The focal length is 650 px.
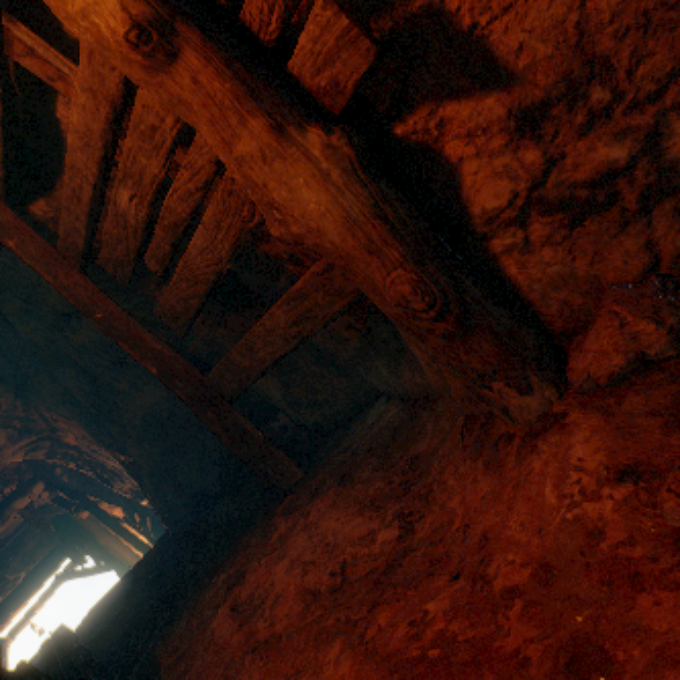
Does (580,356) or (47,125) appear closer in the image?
(580,356)

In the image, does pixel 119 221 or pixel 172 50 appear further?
pixel 119 221

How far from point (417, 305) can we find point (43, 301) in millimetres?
5456

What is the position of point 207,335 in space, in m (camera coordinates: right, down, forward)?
(-1.10, -0.03, 5.20)

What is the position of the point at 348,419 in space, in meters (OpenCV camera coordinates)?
(0.04, 0.65, 5.26)

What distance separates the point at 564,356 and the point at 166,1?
67.0 inches

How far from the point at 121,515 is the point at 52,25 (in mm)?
10871

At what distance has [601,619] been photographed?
1.54 m

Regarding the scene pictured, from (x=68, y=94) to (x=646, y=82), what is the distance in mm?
2468

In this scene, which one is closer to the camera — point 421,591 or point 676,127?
point 676,127

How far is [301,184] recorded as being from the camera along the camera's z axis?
6.87ft

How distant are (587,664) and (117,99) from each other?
2.62m

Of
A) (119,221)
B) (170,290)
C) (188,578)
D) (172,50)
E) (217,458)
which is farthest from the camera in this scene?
(217,458)

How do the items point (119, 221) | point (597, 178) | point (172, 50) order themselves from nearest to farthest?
point (172, 50) < point (597, 178) < point (119, 221)

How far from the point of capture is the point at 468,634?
188cm

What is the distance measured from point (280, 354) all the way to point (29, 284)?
13.4 ft

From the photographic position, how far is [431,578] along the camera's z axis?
2.29 metres

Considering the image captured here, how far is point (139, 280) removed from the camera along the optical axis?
15.8 feet

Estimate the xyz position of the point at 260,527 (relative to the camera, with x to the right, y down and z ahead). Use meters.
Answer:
(-0.52, 1.19, 4.05)

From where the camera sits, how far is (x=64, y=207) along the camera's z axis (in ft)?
12.3

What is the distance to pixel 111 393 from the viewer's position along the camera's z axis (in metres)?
7.25

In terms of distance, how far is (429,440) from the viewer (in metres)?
3.22

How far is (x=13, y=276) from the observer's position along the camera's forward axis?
6403 millimetres
